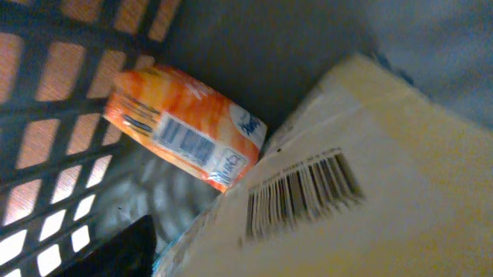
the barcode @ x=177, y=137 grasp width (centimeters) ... 1.2
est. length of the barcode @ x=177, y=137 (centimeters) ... 2.6
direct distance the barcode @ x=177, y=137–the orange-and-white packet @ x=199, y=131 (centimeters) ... 1.0
